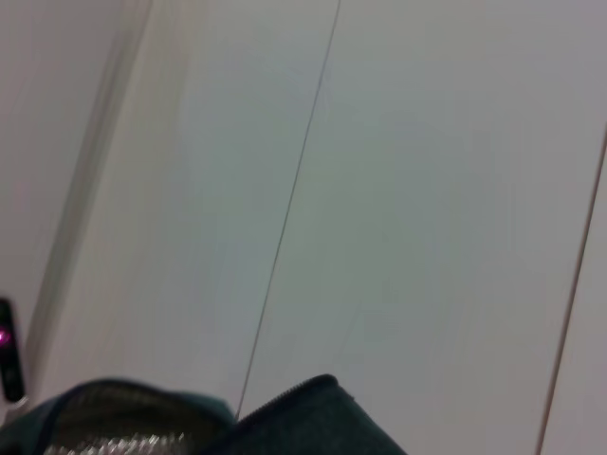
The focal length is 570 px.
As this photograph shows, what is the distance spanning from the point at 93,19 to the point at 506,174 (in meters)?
0.970

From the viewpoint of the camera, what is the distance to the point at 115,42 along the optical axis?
1130 millimetres

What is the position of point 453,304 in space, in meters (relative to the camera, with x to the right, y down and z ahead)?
(0.119, 0.063, 0.479)

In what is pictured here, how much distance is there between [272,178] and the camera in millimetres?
678

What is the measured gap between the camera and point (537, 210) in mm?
444

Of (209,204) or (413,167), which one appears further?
(209,204)

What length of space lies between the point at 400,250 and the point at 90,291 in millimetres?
671

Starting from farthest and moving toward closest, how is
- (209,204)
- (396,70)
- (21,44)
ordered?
1. (21,44)
2. (209,204)
3. (396,70)

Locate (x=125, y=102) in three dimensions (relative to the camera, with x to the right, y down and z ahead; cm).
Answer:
(-32.7, -22.4, 102.6)

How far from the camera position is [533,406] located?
0.422 meters

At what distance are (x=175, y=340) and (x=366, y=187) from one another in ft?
1.206

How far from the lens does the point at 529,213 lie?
448 millimetres

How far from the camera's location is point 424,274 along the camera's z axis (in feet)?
1.651

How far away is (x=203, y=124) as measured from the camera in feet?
2.678

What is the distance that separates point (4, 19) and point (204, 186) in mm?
681

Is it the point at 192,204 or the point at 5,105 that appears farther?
the point at 5,105

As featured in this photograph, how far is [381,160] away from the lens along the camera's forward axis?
0.561 meters

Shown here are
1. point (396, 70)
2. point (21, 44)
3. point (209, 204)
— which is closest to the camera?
point (396, 70)

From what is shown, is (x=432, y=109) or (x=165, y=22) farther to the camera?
(x=165, y=22)

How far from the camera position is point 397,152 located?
54.8 centimetres

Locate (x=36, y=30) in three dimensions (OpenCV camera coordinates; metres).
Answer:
(-0.546, -0.397, 1.158)

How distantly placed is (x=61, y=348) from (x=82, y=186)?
312 mm

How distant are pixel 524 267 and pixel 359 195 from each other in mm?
184
